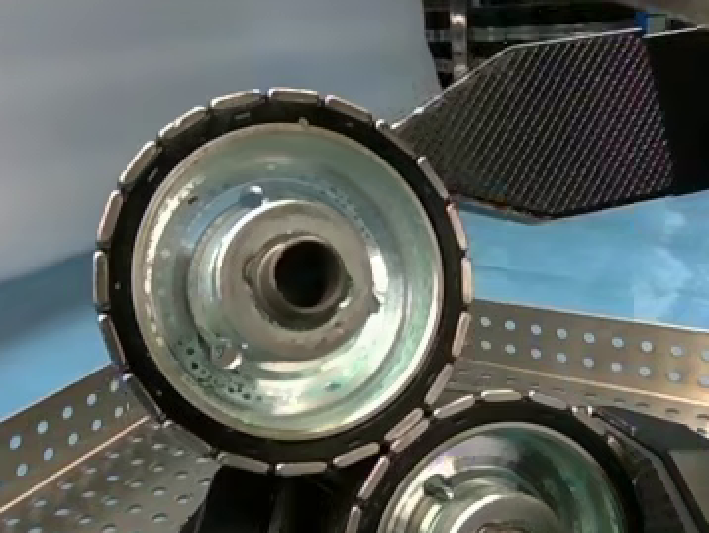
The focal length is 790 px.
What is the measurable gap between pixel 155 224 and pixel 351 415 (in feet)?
0.084

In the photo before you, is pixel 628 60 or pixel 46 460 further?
pixel 46 460

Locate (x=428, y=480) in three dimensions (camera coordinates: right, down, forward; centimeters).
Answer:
(0.7, 2.1, 7.6)

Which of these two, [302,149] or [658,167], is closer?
[302,149]

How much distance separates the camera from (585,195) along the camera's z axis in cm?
11.6

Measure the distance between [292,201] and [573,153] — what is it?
56 millimetres

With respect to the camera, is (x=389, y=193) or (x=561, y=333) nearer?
(x=389, y=193)

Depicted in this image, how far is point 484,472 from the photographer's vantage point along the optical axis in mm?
78

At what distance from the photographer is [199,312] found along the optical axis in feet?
0.243

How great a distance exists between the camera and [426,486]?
0.249 feet

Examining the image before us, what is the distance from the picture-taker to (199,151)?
7.6 centimetres

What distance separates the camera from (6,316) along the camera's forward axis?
22.53 inches

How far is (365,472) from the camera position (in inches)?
2.95

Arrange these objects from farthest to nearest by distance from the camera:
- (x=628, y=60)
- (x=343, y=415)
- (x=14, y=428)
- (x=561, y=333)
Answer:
1. (x=561, y=333)
2. (x=14, y=428)
3. (x=628, y=60)
4. (x=343, y=415)

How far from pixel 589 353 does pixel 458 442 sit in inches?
13.76

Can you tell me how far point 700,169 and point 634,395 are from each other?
0.302m

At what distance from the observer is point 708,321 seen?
1.565 ft

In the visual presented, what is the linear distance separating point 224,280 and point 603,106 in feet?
0.222

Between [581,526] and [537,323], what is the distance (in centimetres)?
34.7

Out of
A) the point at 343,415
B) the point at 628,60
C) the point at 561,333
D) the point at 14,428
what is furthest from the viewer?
the point at 561,333

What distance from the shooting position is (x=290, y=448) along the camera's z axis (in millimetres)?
73

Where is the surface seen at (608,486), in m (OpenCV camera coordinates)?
(0.026, 0.023, 0.079)

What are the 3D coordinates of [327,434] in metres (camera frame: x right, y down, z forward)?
(-0.003, 0.016, 0.073)
